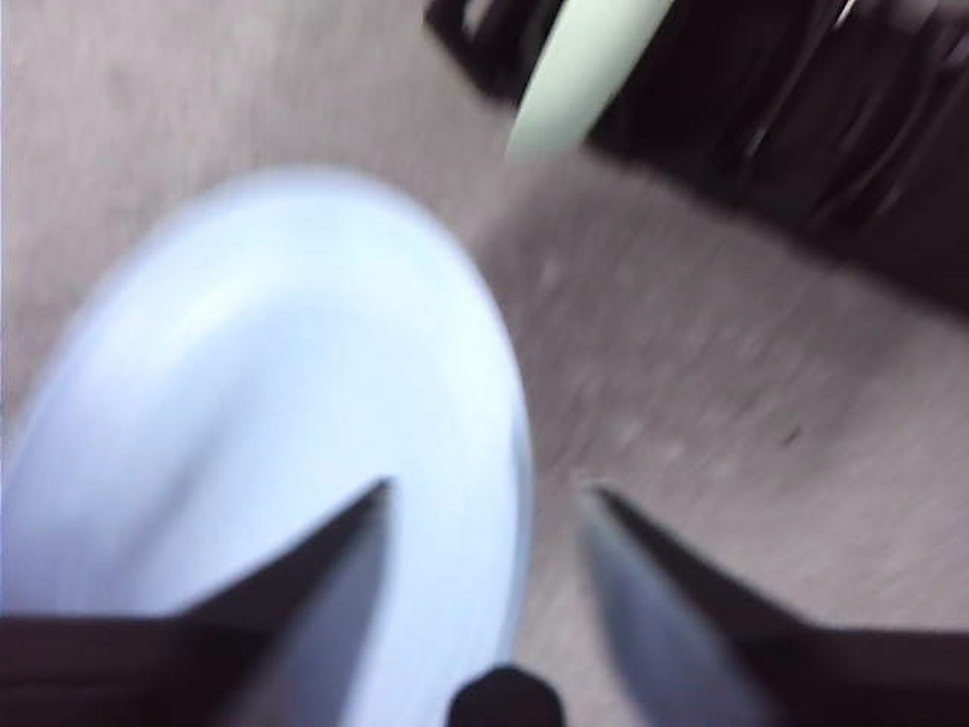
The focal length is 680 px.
gripper lateral delta to the green plate near x=583, y=68:
right by 2.9 centimeters
Up or down in image to aim the jaws at the rack near x=848, y=137:
up
vertical error from the tool axis to the green plate near x=583, y=68, wrist view:
up by 8.1 centimeters
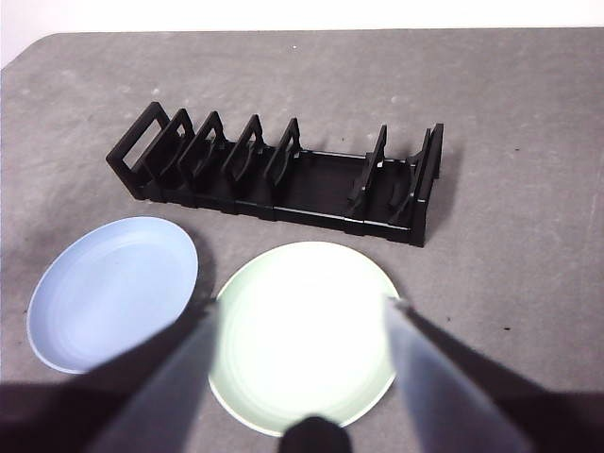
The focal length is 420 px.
gripper lateral delta to the green plate near x=302, y=336:
left by 0.7 centimeters
Up or down in image to aim the jaws at the green plate near x=302, y=336:
down
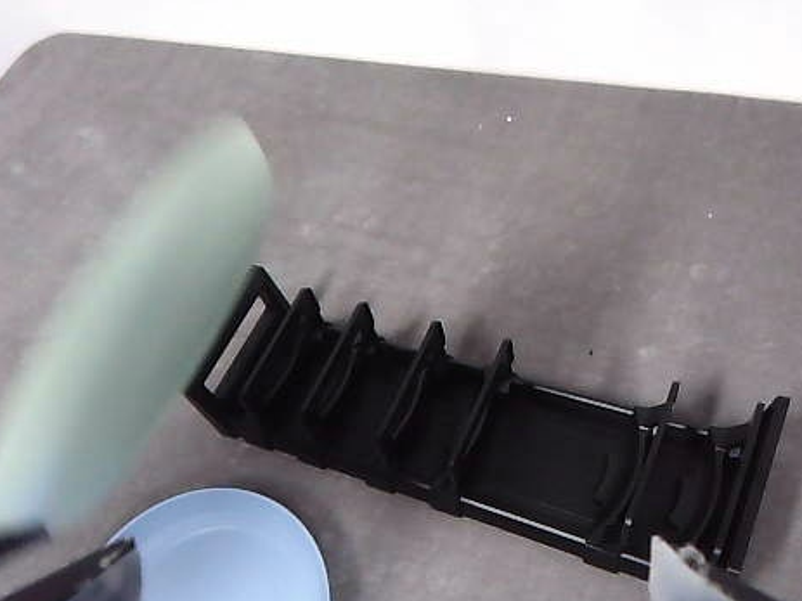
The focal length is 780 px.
gripper lateral delta to the plate rack near x=494, y=428:
right by 6.2 centimeters
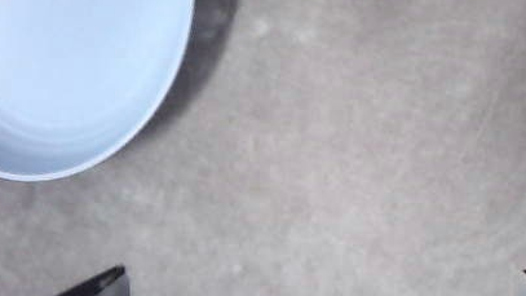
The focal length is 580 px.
gripper lateral delta to the blue plate near x=43, y=4:
left by 16.1 centimeters
